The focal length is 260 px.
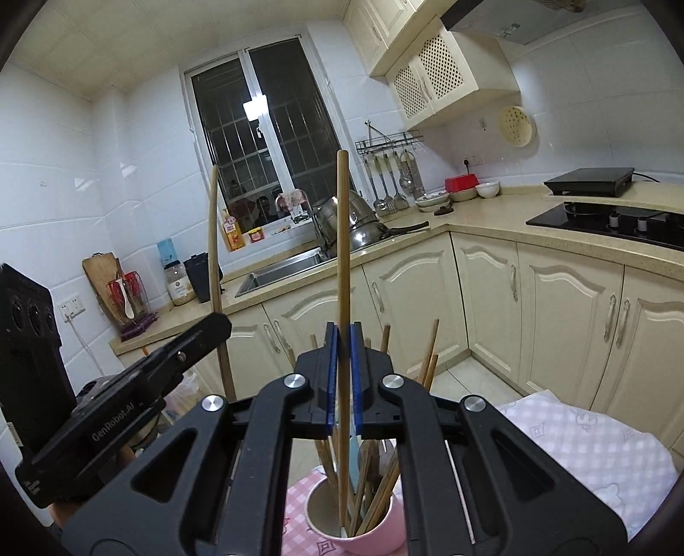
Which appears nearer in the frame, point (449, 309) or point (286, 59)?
point (449, 309)

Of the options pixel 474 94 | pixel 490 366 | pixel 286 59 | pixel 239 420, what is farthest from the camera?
pixel 286 59

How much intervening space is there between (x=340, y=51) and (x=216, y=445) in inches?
77.52

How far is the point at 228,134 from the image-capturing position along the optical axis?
142.9 centimetres

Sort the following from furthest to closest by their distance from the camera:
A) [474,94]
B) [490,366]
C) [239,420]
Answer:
[490,366]
[474,94]
[239,420]

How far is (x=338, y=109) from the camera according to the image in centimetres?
147.0

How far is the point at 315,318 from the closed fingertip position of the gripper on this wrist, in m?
0.951

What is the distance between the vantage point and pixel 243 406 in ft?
0.227

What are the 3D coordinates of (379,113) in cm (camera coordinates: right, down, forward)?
(22.5, -96.3, 149.9)

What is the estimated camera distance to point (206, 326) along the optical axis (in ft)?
0.435

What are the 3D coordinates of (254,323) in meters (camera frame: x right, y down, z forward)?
(-0.365, 0.243, 1.007)

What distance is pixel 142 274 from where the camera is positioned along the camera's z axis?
1.177 meters

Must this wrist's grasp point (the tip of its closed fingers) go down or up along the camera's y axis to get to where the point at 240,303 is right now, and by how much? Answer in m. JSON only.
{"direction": "down", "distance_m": 0.120}

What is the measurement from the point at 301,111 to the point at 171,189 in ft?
3.124

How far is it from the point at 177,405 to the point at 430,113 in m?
1.908

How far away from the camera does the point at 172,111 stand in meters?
1.206

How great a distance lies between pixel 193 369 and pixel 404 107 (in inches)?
73.20

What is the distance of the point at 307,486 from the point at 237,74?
2037 millimetres

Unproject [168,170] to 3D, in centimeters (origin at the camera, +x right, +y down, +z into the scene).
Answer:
(-106.7, -56.6, 127.2)

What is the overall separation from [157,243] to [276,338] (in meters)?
0.945

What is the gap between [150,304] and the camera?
3.940 feet

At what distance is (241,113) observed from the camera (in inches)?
55.87

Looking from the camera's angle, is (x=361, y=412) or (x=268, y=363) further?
(x=268, y=363)

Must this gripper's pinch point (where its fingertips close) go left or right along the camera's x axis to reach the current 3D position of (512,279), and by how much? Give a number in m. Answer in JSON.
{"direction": "right", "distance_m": 0.589}

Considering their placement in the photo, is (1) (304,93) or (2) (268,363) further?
(1) (304,93)

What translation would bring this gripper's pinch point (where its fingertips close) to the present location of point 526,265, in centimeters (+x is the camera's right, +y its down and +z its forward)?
(58.4, -3.0, 57.5)

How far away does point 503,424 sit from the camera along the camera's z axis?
0.174 feet
